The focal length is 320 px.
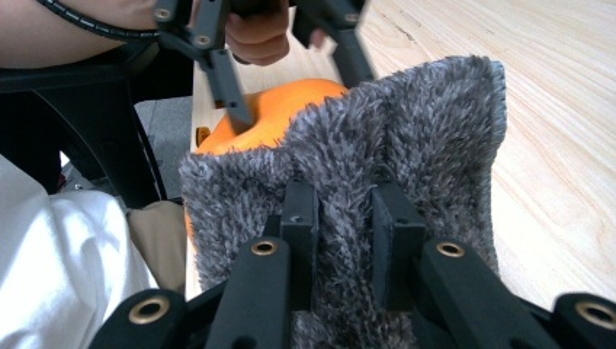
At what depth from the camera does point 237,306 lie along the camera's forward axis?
5.2 cm

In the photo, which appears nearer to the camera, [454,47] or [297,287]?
[297,287]

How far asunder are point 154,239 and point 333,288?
290mm

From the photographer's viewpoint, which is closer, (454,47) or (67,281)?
(67,281)

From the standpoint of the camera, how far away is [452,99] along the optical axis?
0.092m

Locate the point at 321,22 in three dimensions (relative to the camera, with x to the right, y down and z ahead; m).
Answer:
(0.008, -0.085, 0.175)

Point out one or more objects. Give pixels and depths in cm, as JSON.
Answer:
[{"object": "grey cloth", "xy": [406, 137], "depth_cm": 9.2}]

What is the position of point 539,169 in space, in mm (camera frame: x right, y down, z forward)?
(161, -3, 218)

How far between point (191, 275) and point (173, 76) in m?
1.245

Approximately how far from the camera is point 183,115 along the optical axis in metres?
1.560

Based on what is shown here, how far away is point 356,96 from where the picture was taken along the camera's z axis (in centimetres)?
8.8

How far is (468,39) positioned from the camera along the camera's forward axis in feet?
1.152

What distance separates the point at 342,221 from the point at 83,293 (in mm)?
256

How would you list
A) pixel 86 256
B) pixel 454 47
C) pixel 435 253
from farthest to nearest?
pixel 454 47
pixel 86 256
pixel 435 253

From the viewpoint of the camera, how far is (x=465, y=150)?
0.098 meters

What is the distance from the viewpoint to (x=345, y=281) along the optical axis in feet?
0.285

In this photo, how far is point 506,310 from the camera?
51 millimetres

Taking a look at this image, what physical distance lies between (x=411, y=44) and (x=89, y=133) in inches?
17.00
